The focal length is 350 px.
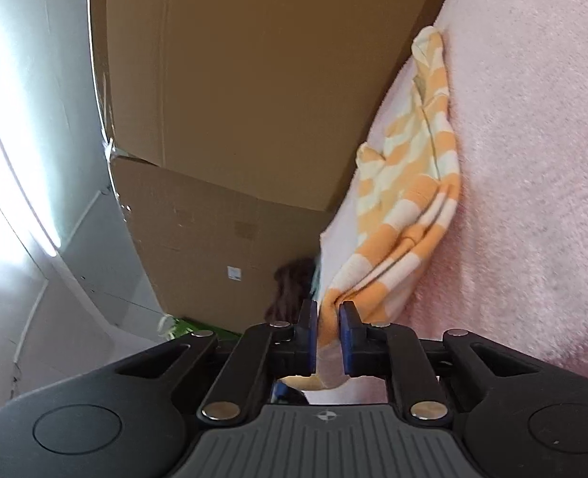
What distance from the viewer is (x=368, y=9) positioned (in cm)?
38.5

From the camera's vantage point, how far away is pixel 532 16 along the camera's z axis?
0.149 meters

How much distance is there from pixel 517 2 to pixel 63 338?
99.84 inches

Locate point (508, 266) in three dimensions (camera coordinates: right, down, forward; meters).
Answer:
(0.101, 0.014, 0.145)

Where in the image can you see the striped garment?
(412, 179)

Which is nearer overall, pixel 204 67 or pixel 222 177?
pixel 204 67

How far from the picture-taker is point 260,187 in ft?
2.337

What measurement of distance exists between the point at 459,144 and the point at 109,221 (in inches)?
86.19

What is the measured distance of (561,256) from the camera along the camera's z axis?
0.361 feet

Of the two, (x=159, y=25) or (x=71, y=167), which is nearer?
(x=159, y=25)

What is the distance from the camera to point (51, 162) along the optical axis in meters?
1.466

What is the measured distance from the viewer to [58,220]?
1613 mm

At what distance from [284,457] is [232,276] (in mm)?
1070

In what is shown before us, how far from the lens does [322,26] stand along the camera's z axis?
0.417 meters

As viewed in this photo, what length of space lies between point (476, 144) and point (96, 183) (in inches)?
84.15

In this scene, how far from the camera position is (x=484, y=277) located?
0.164 meters

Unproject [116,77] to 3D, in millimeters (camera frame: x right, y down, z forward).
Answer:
(-334, -288, 540)

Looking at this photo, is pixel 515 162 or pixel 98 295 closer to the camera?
pixel 515 162
